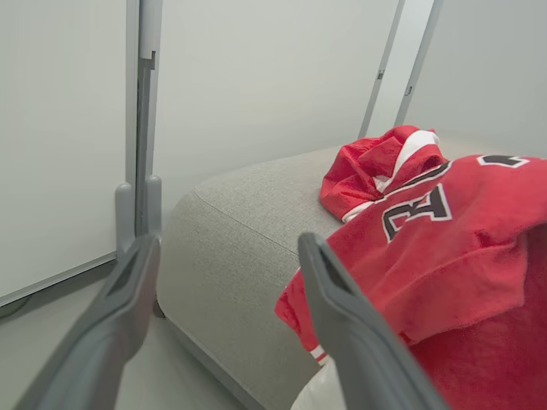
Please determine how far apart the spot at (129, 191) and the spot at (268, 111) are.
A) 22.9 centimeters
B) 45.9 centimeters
B
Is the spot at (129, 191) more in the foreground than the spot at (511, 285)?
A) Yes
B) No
B
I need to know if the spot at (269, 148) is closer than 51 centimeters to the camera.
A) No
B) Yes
A
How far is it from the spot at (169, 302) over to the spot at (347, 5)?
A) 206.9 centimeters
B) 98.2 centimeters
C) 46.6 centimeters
B
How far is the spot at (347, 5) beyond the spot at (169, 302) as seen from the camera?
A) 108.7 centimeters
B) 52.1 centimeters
B
